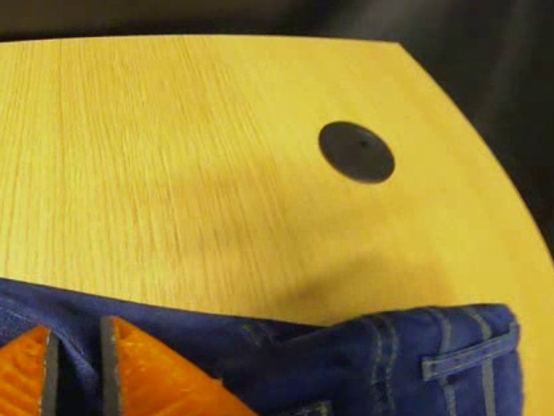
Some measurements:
closer one (pixel 203,196, pixel 177,100):
Pixel 203,196
distance between pixel 177,100 and pixel 194,319:
17.0 cm
pixel 253,193 z distance from camera:
24.3 cm
camera-to-pixel 113,104 distance:
25.3 cm
viewer distance to pixel 384,174:
28.8 cm
